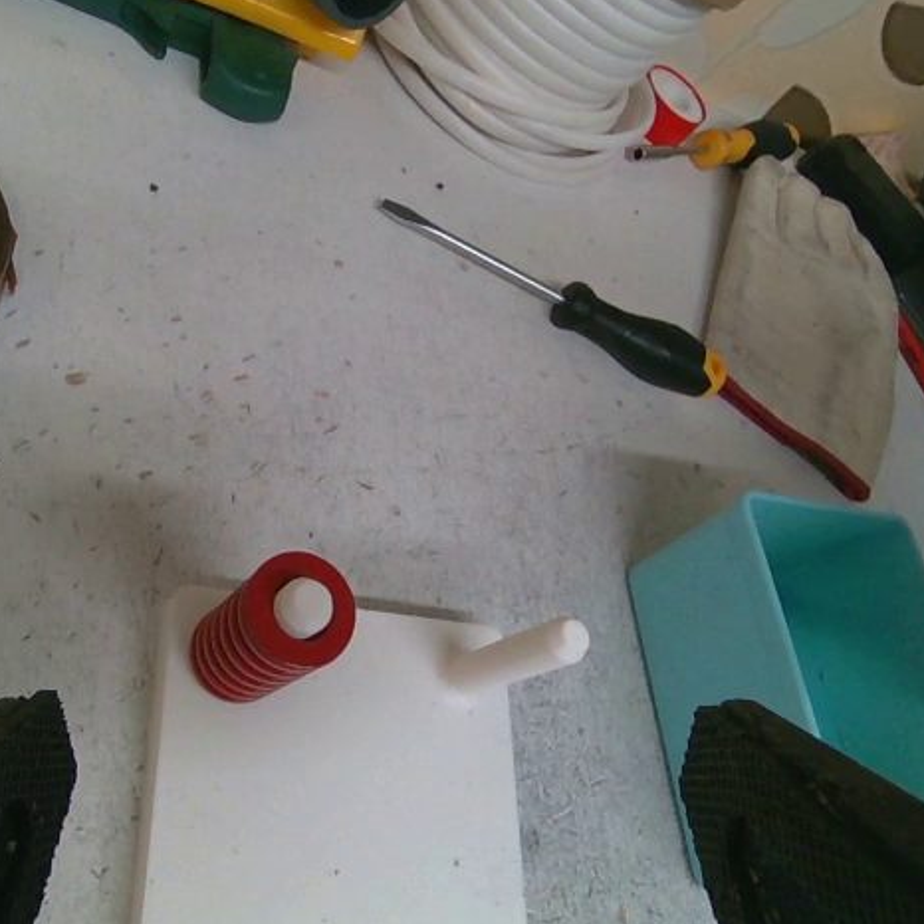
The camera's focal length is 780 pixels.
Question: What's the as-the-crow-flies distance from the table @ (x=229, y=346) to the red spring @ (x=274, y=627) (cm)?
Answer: Straight line: 14.2 cm.

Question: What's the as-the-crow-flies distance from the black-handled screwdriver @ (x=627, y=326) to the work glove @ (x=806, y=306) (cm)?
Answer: Straight line: 17.5 cm.

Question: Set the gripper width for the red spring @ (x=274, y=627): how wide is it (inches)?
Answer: Just about 1.1 in.

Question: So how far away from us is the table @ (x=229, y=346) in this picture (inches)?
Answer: 11.5 in, roughly.

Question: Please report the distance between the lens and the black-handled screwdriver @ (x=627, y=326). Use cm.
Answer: Around 38.3 cm.

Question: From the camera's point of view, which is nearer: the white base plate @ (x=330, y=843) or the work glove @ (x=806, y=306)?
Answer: The closer one is the white base plate.

